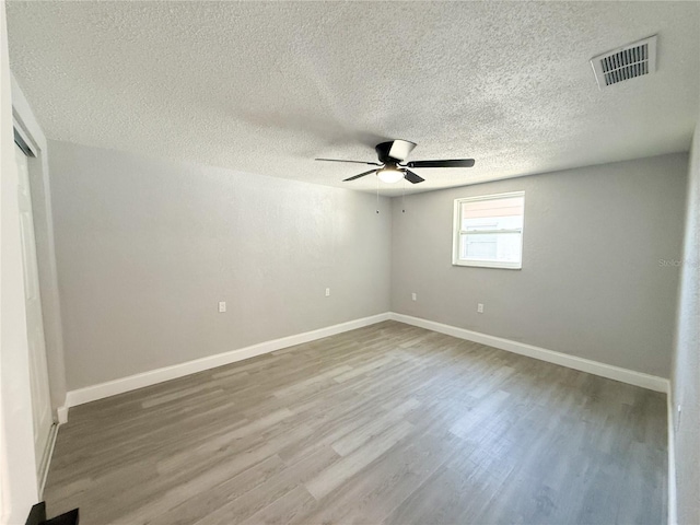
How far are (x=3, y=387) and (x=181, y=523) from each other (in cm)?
150

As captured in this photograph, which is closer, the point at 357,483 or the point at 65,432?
the point at 357,483

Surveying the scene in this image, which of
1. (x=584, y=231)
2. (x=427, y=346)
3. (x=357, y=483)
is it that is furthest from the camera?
(x=427, y=346)

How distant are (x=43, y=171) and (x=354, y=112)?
7.93 feet

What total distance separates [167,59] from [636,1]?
6.56 feet

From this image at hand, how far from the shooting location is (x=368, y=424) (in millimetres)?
2223

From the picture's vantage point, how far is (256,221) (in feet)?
11.5

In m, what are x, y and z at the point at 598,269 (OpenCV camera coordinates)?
(2.75, 0.08, 3.07)

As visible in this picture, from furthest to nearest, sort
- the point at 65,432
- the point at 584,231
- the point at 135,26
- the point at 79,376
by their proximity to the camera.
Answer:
the point at 584,231 > the point at 79,376 > the point at 65,432 > the point at 135,26

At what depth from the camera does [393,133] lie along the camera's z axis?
225cm

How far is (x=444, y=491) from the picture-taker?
64.5 inches

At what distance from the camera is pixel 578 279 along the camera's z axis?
10.5 feet

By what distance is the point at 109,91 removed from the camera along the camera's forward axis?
1.63 metres

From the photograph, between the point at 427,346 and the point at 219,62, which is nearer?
the point at 219,62

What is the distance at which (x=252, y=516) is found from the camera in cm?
148

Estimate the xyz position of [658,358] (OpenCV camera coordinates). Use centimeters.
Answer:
(307, 95, 276)

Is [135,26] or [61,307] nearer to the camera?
[135,26]

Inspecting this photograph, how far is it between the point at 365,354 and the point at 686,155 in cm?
379

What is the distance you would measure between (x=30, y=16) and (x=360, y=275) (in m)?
4.14

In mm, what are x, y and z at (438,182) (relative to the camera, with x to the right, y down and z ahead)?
(1244, -1136, 3920)

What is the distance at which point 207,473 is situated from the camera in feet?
5.75

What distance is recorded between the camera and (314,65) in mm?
1410

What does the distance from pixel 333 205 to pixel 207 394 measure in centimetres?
292
